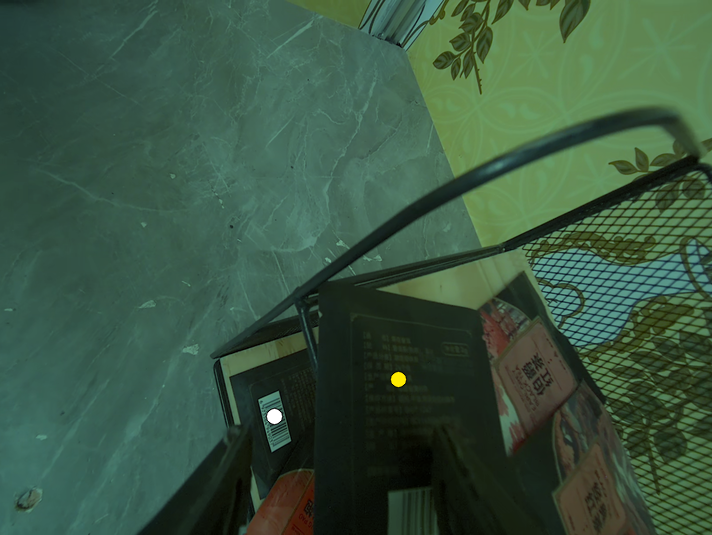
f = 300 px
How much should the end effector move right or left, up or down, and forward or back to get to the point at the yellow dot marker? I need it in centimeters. 2.0 centimeters to the right, 1.2 centimeters up, 1.3 centimeters forward
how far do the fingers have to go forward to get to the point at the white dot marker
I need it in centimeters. ~9.2 centimeters
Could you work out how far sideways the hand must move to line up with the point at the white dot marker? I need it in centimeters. 4.7 centimeters to the left
